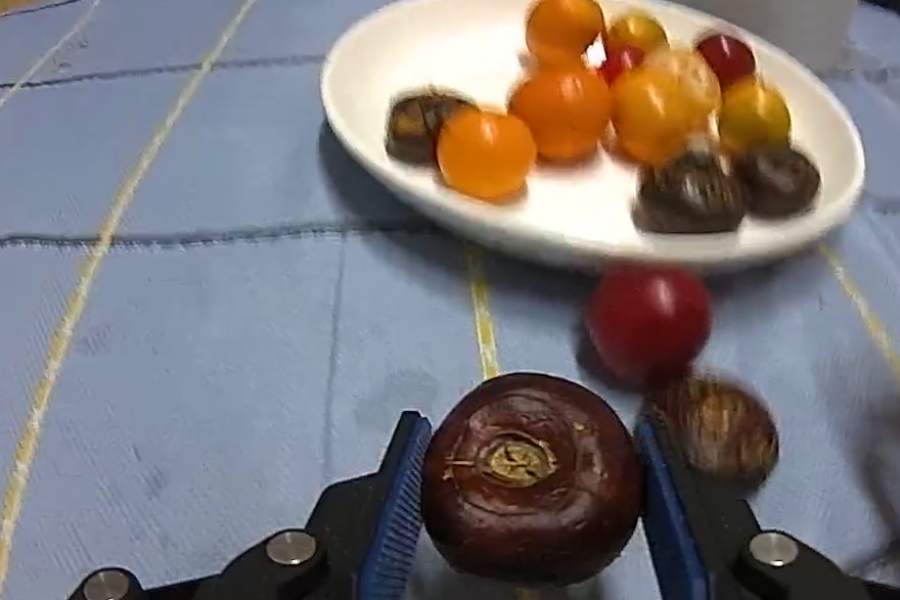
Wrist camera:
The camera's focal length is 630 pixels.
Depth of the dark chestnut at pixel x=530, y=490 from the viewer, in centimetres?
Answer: about 10.5 cm
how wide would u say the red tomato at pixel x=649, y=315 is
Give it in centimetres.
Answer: about 3.7 cm
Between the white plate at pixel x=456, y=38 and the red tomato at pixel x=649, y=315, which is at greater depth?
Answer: the white plate
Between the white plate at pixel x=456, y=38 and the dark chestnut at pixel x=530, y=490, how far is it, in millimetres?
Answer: about 297 mm
